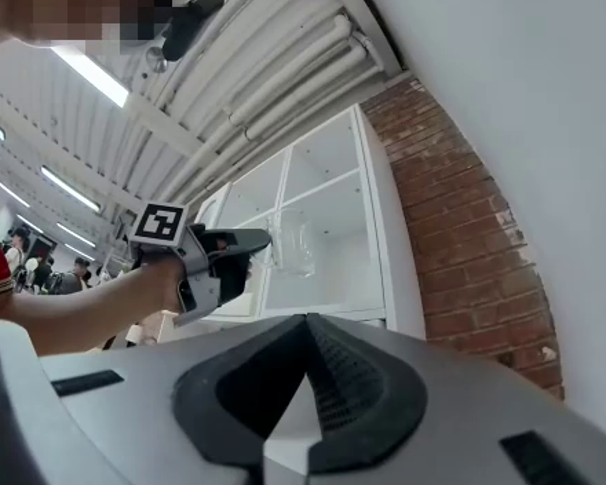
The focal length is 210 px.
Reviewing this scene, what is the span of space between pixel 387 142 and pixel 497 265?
69.3cm

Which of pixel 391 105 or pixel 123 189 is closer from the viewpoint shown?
pixel 391 105

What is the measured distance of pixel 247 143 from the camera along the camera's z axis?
1448mm

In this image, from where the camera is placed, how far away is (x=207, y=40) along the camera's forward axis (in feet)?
3.404

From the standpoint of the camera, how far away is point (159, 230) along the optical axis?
227mm

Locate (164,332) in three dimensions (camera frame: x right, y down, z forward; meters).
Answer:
(-0.644, 0.441, 0.860)

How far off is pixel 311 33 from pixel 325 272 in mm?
1555

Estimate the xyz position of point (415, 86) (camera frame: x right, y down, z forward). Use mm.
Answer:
(635, -854, 874)

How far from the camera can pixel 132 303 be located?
0.209 meters

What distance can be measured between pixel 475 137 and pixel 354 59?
0.803 meters

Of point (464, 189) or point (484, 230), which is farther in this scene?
point (464, 189)

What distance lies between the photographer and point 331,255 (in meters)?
0.729

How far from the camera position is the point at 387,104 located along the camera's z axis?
3.167 feet

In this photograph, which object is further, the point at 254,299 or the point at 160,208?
the point at 254,299

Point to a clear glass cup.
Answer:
[294, 244]

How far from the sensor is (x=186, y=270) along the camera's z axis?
23.3cm

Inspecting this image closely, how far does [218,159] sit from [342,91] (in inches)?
44.91

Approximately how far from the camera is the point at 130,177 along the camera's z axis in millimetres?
2450
